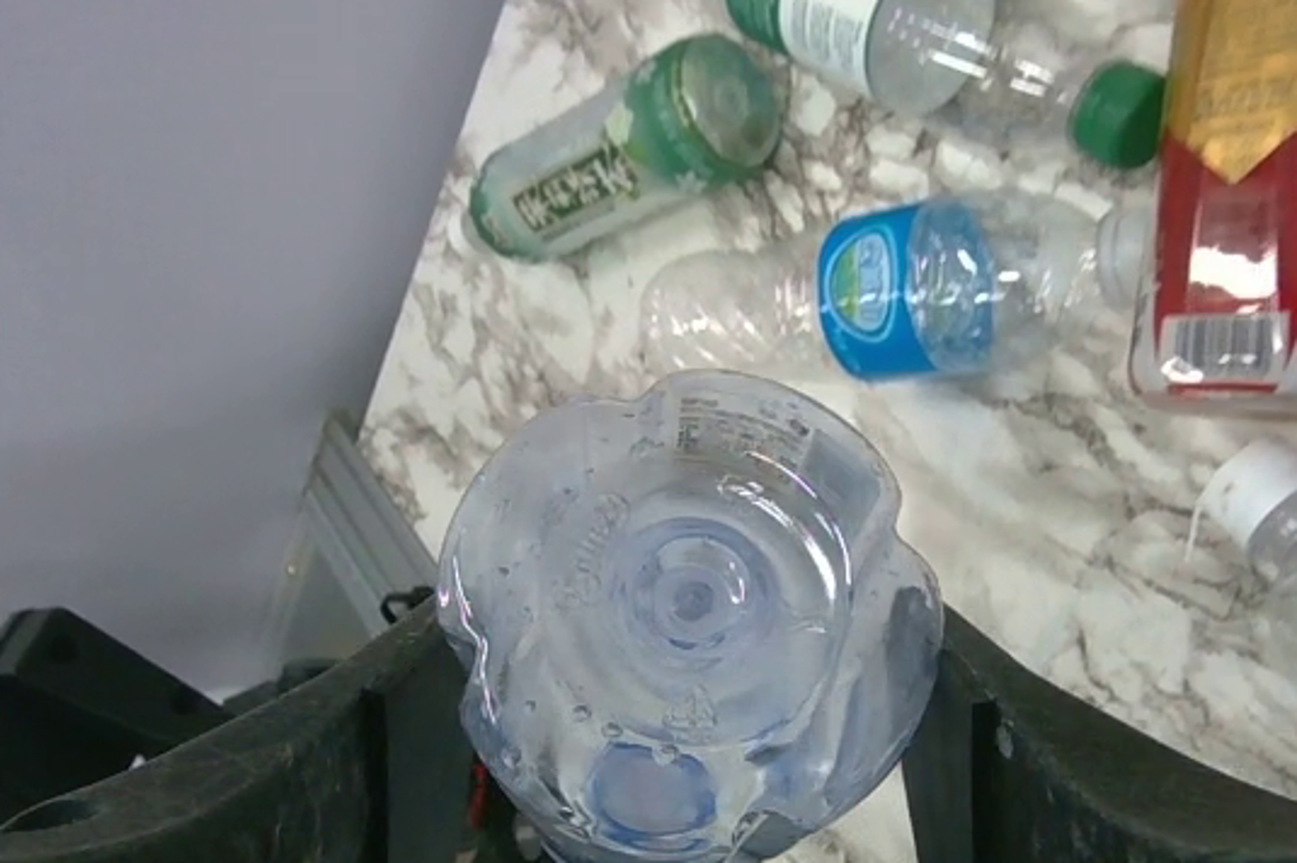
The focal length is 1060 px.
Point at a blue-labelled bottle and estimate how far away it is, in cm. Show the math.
Position in the image: (949, 284)
Edge pixels: (893, 209), (902, 376)
Size in the image = sqrt((902 - 893)^2 + (376 - 209)^2) = 167 px
True size: about 5.9 cm
Distance = focal length * true size / size in the image = 1060 * 5.9 / 167 = 37.4 cm
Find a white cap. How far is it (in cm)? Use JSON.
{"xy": [1271, 469], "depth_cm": 29.1}
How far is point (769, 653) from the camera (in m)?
0.117
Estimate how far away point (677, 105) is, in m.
0.444
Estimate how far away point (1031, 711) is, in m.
0.096
